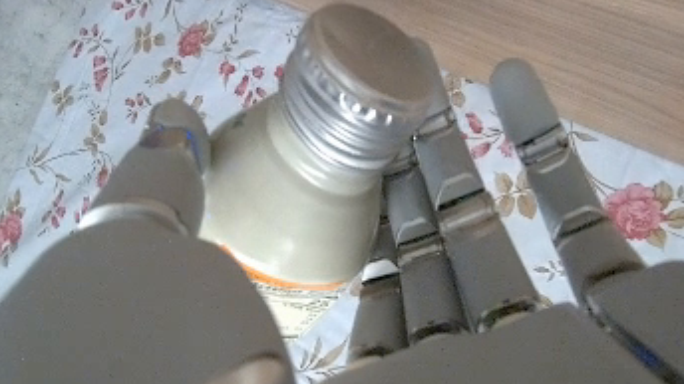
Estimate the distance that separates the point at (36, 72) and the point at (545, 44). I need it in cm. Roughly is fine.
I get 86 centimeters.
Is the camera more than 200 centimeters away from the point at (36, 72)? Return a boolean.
False
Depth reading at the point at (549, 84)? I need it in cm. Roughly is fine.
It's roughly 40 centimeters from the lens.
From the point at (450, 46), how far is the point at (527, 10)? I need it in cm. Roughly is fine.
Around 11 centimeters, point to point.
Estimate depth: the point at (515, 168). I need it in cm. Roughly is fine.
44 centimeters, roughly.
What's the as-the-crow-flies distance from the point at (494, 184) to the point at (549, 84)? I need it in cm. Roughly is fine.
Looks like 10 centimeters.
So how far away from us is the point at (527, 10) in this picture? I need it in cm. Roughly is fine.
Close to 33 centimeters.
